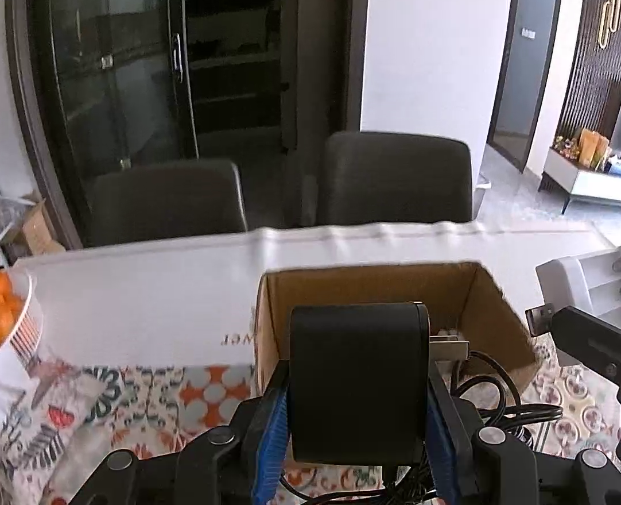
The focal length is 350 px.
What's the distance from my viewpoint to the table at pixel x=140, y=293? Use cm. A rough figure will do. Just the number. 55
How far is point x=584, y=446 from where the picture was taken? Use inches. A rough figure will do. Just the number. 11
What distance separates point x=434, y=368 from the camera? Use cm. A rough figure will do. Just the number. 10
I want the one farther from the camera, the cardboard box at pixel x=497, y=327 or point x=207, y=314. point x=207, y=314
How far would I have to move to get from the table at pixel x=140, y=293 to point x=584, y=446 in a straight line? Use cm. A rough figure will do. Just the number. 70
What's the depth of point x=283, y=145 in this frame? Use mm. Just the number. 1687
